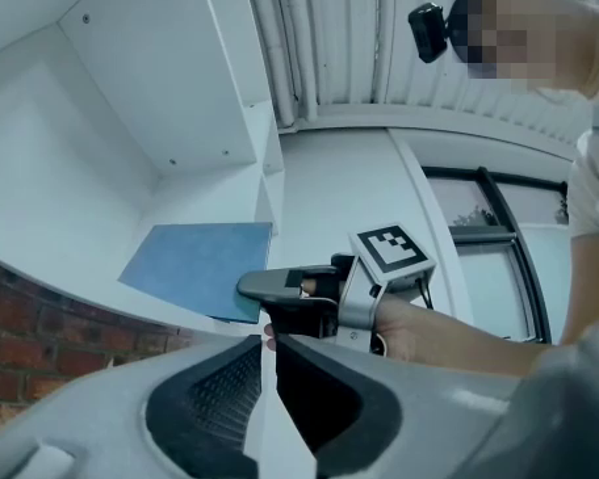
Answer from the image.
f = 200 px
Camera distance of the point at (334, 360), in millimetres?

Maybe 78 mm.

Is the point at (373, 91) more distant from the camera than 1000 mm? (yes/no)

Yes

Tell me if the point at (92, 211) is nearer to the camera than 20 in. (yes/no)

Yes

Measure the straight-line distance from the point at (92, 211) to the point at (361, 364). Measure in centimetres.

That's roughly 40.4 cm.

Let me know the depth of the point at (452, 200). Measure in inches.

Around 61.2 in.

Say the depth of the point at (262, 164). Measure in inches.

Around 15.9 in.

